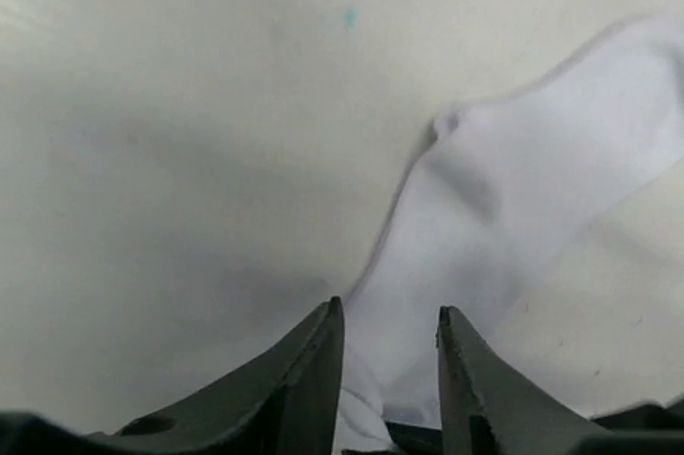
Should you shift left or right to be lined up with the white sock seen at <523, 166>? Right.
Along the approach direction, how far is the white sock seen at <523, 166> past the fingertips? Roughly 116 mm.
